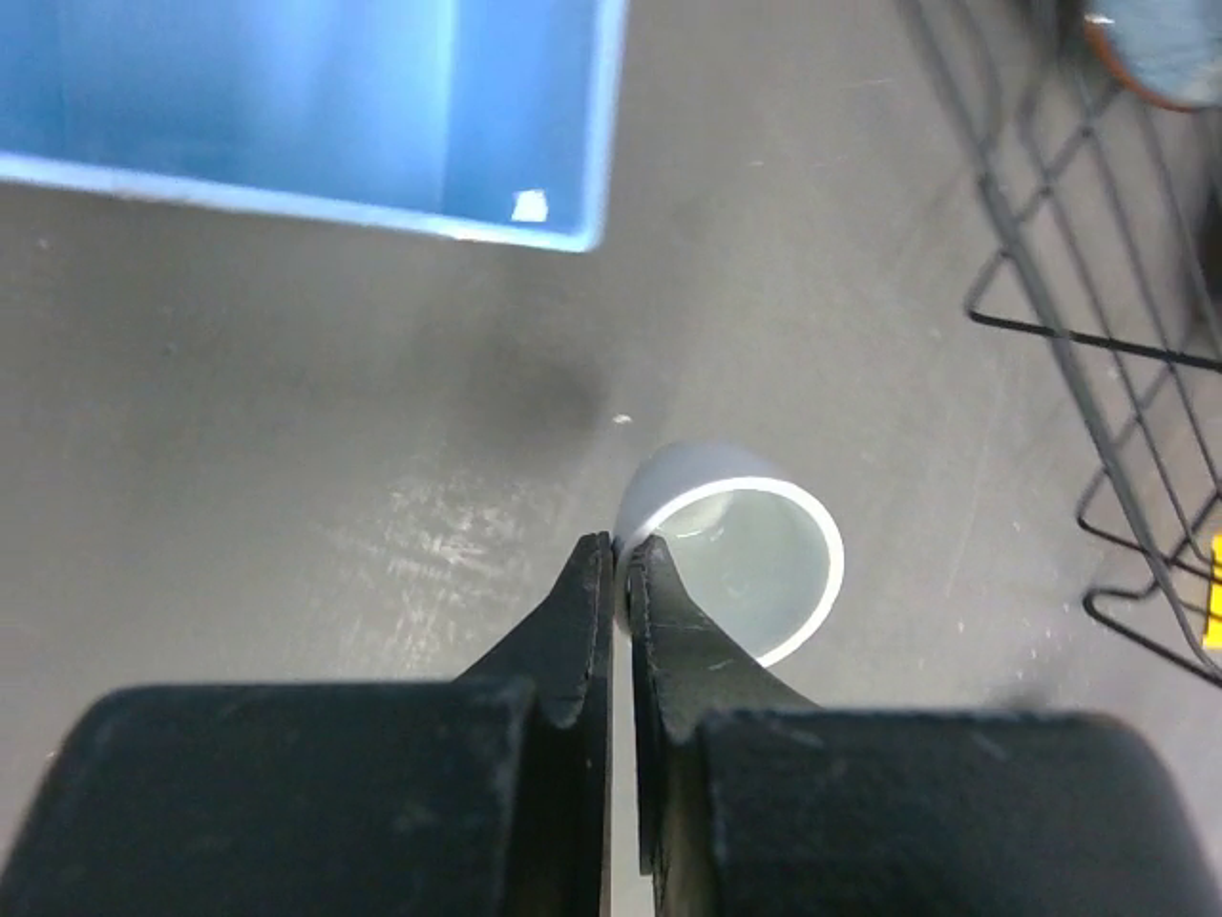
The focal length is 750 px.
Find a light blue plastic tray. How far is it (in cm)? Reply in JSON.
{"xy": [426, 115], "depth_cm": 15.7}
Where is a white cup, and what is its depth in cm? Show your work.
Pixel: (757, 545)
Opposite edges: (638, 469), (829, 612)
Apparent span = √((829 − 638)² + (612 − 469)²) = 239 px
Real span ≈ 4.8 cm
Depth = focal length × real span ÷ apparent span = 750 × 4.8 ÷ 239 = 15.1 cm
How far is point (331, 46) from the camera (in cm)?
14.6
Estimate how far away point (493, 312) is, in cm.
18.1
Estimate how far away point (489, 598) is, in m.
0.201
